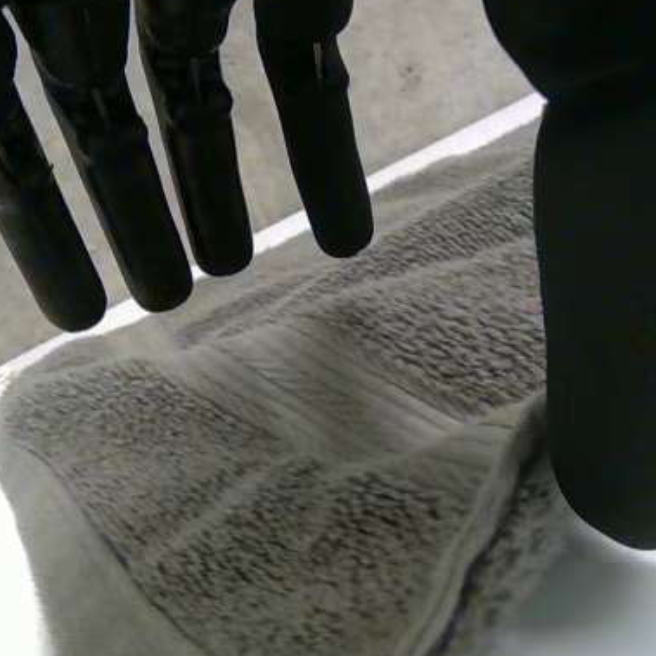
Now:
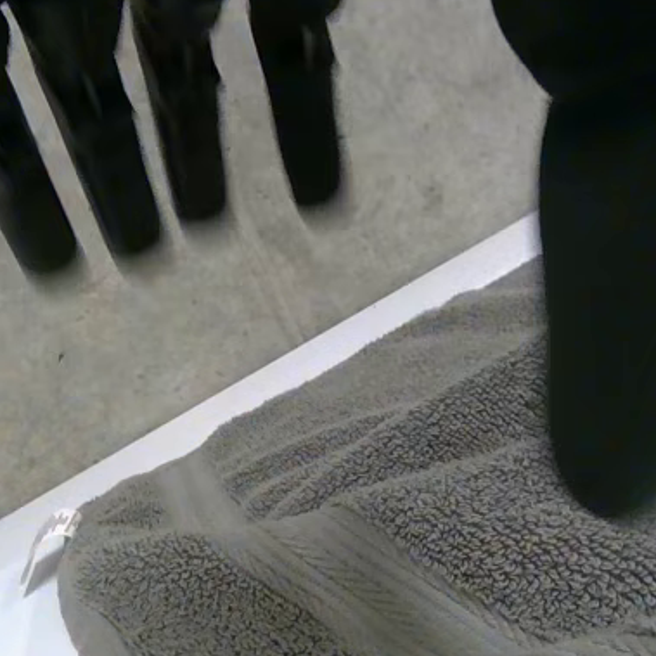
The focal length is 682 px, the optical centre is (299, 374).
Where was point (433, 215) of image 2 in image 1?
[410, 98]
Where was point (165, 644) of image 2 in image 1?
[102, 474]
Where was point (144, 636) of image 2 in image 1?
[78, 467]
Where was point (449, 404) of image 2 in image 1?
[427, 226]
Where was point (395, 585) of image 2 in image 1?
[362, 388]
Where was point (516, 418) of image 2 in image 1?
[503, 233]
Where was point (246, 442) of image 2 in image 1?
[202, 300]
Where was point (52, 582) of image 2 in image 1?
out of view
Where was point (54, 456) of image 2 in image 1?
out of view
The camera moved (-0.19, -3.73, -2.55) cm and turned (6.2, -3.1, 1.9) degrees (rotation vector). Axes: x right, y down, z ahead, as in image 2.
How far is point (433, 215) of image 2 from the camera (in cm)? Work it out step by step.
Same point in image 1: (410, 98)
Lens distortion: small
Without the rotation = (410, 98) rotated by (-6.2, 3.1, -1.9) degrees = (436, 174)
Disparity in y = 174 − 215 = -41 px
Pixels from centre = 174 − 374 = -200 px
Depth = (focal length × move down − pixels from centre × move ahead) / disparity = (682 × (-3.73) − (-200) × (-2.55)) / (-41) = (-2543.86 − 510) / (-41) = -3053.86 / (-41) = 74.5 cm
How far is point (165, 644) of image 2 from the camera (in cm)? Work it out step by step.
Same point in image 1: (102, 474)
Lens distortion: small
Without the rotation = (102, 474) rotated by (-6.2, 3.1, -1.9) degrees = (142, 555)
Disparity in y = 555 − 644 = -89 px
Pixels from centre = 555 − 374 = 181 px
Depth = (focal length × move down − pixels from centre × move ahead) / disparity = (682 × (-3.73) − 181 × (-2.55)) / (-89) = (-2543.86 − (-461.55)) / (-89) = -2082.31 / (-89) = 23.4 cm
